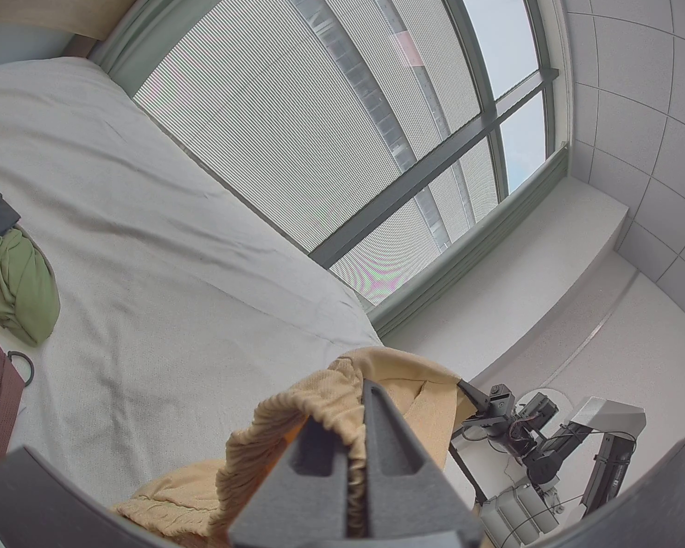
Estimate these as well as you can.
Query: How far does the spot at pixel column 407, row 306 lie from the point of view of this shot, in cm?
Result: Somewhere near 203.7 centimeters.
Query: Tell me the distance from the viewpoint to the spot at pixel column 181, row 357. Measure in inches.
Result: It's about 12.8 inches away.
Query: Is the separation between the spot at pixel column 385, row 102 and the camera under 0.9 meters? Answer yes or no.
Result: no
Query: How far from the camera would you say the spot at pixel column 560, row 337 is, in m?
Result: Close to 1.960 meters.
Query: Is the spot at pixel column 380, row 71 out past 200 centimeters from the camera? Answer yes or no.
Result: no
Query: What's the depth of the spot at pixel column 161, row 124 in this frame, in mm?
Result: About 792 millimeters.
